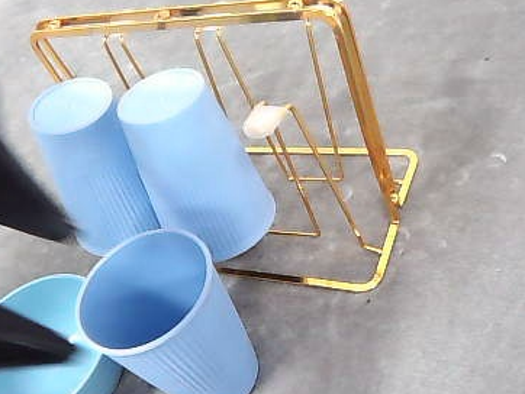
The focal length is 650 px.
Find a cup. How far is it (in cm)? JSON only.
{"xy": [157, 310], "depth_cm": 40.4}
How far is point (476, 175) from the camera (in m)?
0.460
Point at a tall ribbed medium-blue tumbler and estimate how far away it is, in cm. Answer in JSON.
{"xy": [74, 118], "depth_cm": 41.1}
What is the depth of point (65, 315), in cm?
47.6
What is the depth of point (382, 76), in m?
0.560
